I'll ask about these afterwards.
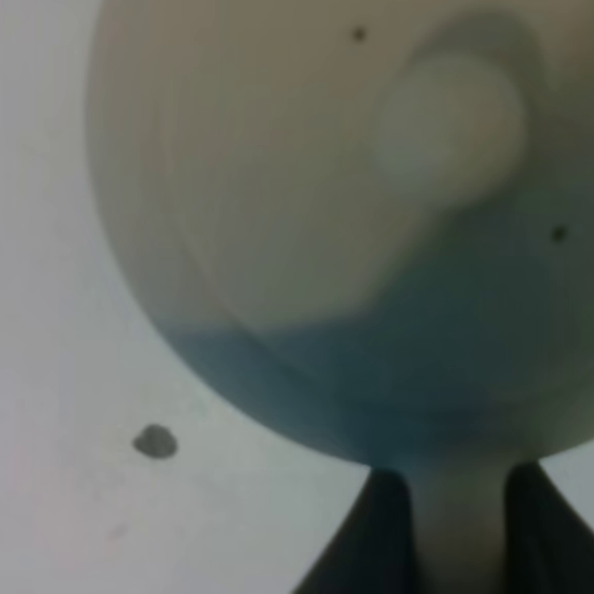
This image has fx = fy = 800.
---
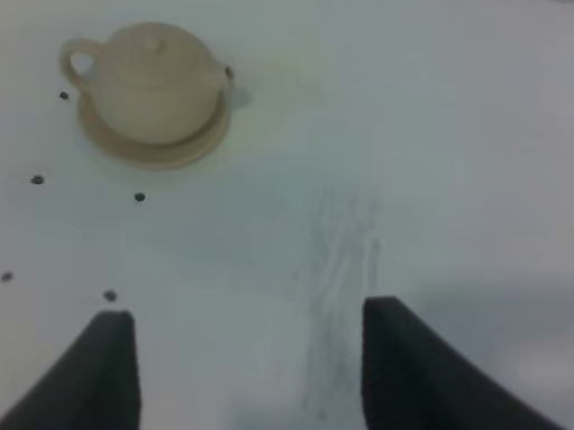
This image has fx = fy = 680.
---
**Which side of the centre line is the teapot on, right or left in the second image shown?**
Left.

